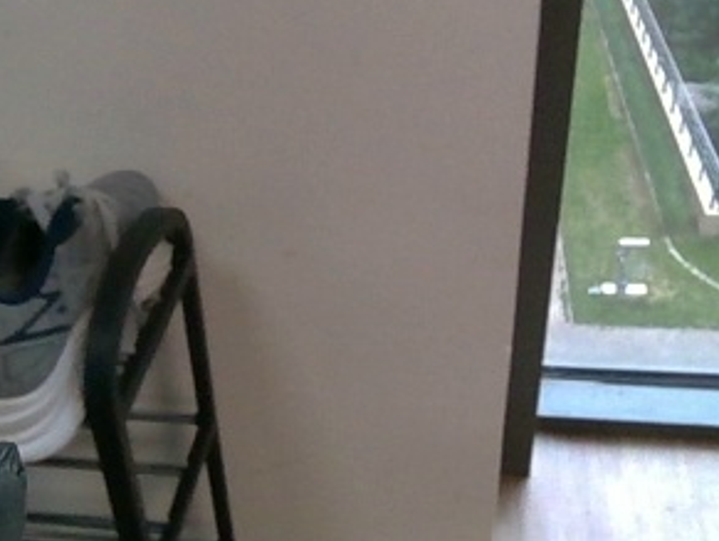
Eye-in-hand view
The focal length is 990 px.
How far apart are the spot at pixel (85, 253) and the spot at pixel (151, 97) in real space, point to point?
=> 11.4 centimetres
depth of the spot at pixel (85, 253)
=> 59.8 centimetres
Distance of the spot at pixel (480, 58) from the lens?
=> 61.4 centimetres
